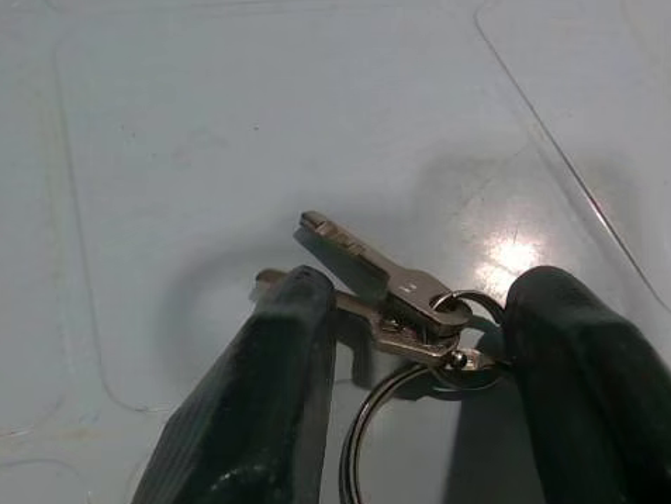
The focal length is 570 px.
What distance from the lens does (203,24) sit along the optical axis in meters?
0.153

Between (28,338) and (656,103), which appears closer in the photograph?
(28,338)

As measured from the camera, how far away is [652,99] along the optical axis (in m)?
0.156

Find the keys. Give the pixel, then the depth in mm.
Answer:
[410, 289], 112 mm

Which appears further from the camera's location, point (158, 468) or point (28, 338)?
point (28, 338)

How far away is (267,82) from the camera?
14.4cm

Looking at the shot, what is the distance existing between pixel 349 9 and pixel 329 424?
0.117m

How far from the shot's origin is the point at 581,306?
0.260ft

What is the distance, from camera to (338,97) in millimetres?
144

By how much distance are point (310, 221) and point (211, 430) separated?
2.48 inches

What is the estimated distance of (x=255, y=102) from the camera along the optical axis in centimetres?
14.0

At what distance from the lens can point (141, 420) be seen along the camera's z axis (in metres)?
0.099

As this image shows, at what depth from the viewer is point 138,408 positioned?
10.0 cm

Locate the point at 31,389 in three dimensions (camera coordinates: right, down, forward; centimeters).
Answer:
(-5.1, 2.3, 10.1)

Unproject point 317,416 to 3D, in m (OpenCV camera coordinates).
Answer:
(-0.002, 0.022, 0.077)

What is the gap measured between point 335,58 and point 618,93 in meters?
0.079

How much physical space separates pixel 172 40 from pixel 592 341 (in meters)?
0.126
